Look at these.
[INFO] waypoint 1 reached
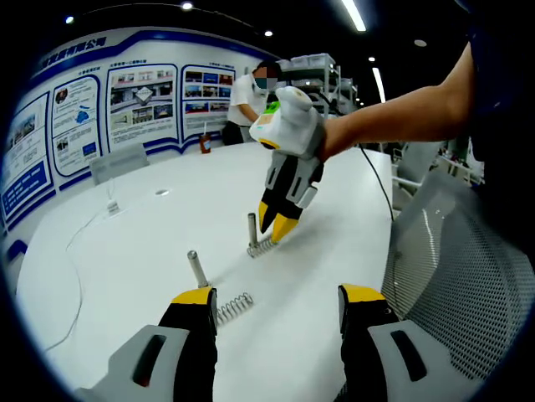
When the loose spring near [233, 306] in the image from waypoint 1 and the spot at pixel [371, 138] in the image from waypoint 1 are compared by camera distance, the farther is the spot at pixel [371, 138] in the image from waypoint 1.
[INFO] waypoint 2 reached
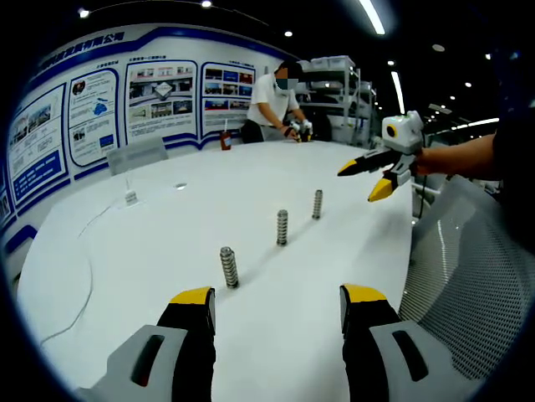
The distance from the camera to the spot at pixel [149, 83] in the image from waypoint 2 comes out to 128.4 centimetres.
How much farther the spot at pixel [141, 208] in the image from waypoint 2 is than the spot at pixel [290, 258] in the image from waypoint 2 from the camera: 11.4 centimetres.
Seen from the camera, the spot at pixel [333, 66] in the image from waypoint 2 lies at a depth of 182.5 centimetres.
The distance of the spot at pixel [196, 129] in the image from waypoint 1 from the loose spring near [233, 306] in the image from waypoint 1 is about 251.1 centimetres.
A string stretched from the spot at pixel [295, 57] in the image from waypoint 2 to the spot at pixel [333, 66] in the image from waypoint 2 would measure 145.8 centimetres.
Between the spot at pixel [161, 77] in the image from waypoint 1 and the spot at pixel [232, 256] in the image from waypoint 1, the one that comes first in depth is the spot at pixel [232, 256] in the image from waypoint 1.
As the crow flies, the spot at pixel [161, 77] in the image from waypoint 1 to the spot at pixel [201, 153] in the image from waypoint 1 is 155.7 centimetres.
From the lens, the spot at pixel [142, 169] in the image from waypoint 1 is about 77.5 centimetres away.
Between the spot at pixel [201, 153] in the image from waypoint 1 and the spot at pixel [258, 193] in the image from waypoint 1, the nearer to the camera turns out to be the spot at pixel [258, 193] in the image from waypoint 1.
